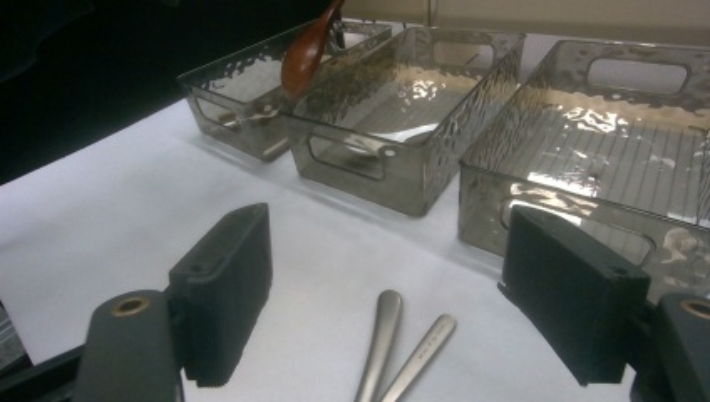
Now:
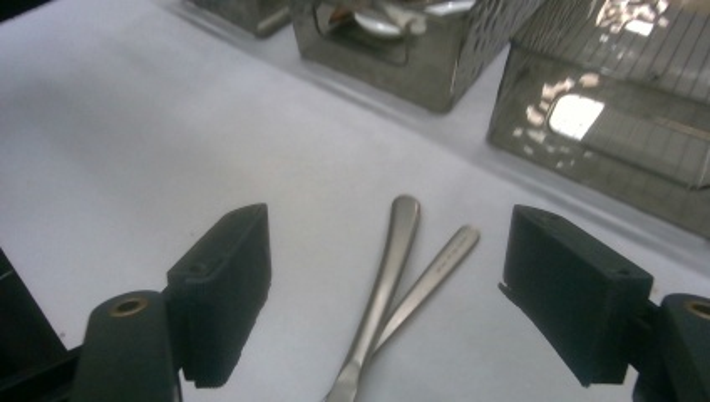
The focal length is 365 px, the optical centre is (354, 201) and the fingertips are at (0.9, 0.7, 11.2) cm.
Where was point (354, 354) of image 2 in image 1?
out of view
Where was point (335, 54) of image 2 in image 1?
[327, 173]
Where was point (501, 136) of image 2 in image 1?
[469, 234]
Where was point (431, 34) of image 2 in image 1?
[400, 156]
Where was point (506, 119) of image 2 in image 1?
[470, 220]
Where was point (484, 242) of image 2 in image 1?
[461, 328]
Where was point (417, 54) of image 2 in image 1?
[392, 171]
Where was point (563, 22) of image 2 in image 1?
[503, 145]
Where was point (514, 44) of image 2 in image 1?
[463, 164]
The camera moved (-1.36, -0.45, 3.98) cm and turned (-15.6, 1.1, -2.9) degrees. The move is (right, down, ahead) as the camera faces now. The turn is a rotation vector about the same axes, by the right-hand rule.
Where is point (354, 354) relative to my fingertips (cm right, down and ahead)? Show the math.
Same point in image 1: out of view, so can't triangulate
Depth ~ 18.4 cm
Right of the camera = (x - centre x) * depth / focal length = (354 - 354) * 18.4 / 365 = 0.0 cm
Down from the camera = (y - centre y) * depth / focal length = (354 - 201) * 18.4 / 365 = 7.7 cm
Offset = (right, down, depth) - fingertips = (0.0, 7.7, 18.4) - (0.9, 0.7, 11.2) = (-0.9, 7.0, 7.2) cm
Would closing now pinch that exact spot? no
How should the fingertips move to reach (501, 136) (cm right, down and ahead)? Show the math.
Same point in image 1: (469, 234)
Lens distortion: small
With the camera's turn undone = (469, 234) rotated by (15.6, -1.1, 2.9) degrees = (463, 140)
Shift in x = 463 - 501 = -38 px
Pixels from centre = 463 - 354 = 109 px
Depth = (focal length * move right - pixels from centre * move ahead) / shift = (365 * (-1.36) - 109 * 3.98) / (-38) = (-496.4 - 433.82) / (-38) = -930.22 / (-38) = 24.5 cm
Right of the camera = (x - centre x) * depth / focal length = (501 - 354) * 24.5 / 365 = 9.9 cm
Down from the camera = (y - centre y) * depth / focal length = (136 - 201) * 24.5 / 365 = -4.4 cm
Offset = (right, down, depth) - fingertips = (9.9, -4.4, 24.5) - (0.9, 0.7, 11.2) = (9.0, -5.1, 13.3) cm
Would closing now pinch that exact spot? no
